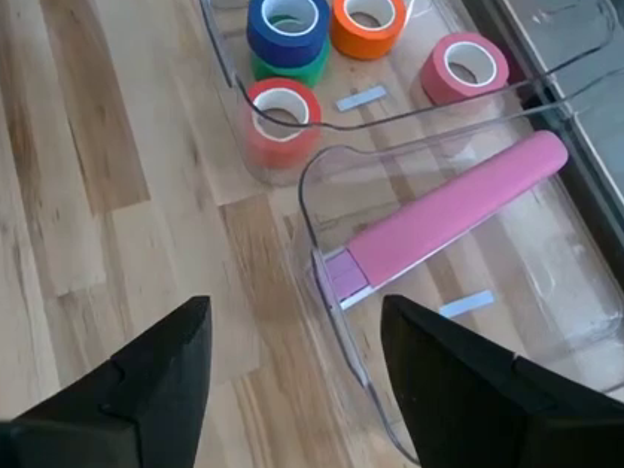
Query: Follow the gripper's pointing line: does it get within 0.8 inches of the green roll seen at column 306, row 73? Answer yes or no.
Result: no
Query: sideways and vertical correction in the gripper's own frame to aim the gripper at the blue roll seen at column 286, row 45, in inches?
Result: right by 0.5 / up by 2.3
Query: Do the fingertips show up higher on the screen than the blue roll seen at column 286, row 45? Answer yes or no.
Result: no
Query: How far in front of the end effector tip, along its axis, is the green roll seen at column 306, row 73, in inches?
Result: 11.7
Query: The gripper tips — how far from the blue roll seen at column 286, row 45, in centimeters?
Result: 28.4
